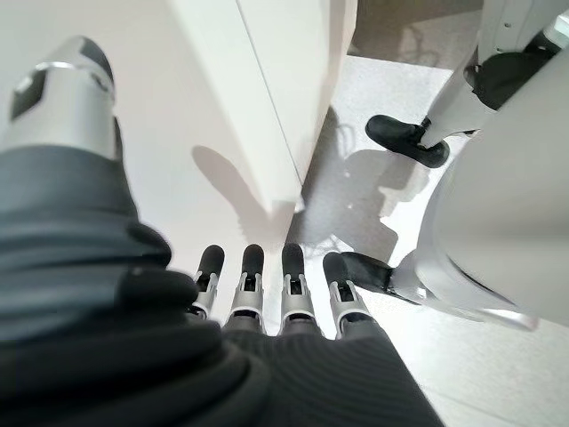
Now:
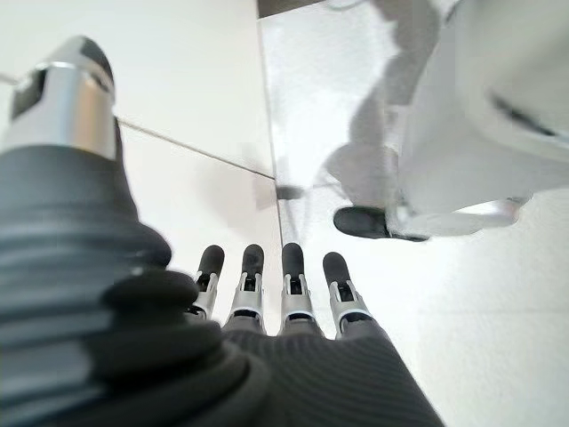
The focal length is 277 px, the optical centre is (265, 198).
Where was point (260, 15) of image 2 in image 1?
[349, 53]
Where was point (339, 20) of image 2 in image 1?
[413, 84]
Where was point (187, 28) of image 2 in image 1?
[305, 20]
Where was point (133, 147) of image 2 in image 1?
[241, 74]
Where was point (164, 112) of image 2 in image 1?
[267, 67]
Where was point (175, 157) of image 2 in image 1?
[257, 108]
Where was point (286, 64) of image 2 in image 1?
[353, 100]
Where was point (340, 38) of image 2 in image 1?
[409, 99]
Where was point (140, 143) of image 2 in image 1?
[245, 76]
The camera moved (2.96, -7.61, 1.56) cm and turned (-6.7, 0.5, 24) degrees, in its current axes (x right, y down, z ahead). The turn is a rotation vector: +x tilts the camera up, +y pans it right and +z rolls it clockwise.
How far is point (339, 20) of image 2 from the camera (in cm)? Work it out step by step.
Match in image 1: (413, 84)
Lens distortion: too large to triangulate
Estimated depth ≈ 62.0 cm
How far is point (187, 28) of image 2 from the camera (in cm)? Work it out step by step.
Match in image 1: (305, 20)
Lens distortion: small
Without the rotation = (305, 20) rotated by (6.7, -0.5, -24) degrees = (216, -29)
Shift in y = -29 − 28 = -57 px
Pixels from centre = -29 − 198 = -227 px
Depth = (focal length × move down − pixels from centre × move ahead) / shift = (277 × (-7.61) − (-227) × 1.56) / (-57) = (-2107.97 − (-354.12)) / (-57) = -1753.85 / (-57) = 30.8 cm
